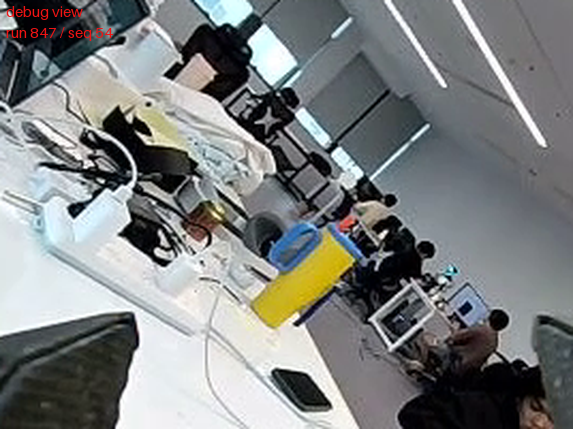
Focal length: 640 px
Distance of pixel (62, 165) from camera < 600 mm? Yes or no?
No
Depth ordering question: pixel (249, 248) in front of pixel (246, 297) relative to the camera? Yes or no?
No
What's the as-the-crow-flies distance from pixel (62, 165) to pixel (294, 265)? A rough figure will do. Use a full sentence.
Pixel (62, 165) and pixel (294, 265) sit about 399 mm from each other.
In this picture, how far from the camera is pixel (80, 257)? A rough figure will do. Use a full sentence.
The distance between the lens and pixel (80, 257) is 709 mm.
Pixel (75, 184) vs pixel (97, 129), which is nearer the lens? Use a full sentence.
Weighing pixel (75, 184) against pixel (97, 129) for camera distance, the nearer is pixel (75, 184).
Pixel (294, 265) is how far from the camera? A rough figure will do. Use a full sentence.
Looking through the camera, pixel (294, 265) is about 1102 mm away.
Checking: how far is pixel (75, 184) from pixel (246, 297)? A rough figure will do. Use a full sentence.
The direct distance between pixel (75, 184) and pixel (246, 297) works out to 400 mm.
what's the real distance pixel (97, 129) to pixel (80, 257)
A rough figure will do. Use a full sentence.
The vector from pixel (97, 129) to pixel (80, 257) has a length of 533 mm.
